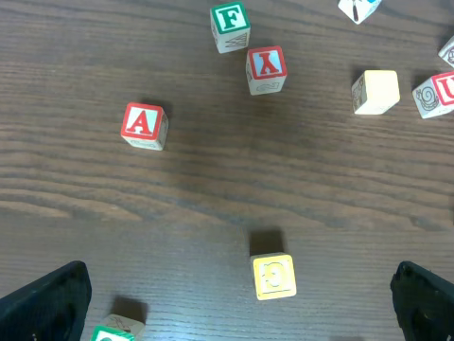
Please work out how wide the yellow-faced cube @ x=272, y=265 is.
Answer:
Looks like 3 cm.
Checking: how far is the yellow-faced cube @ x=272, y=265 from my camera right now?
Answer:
Roughly 23 cm.
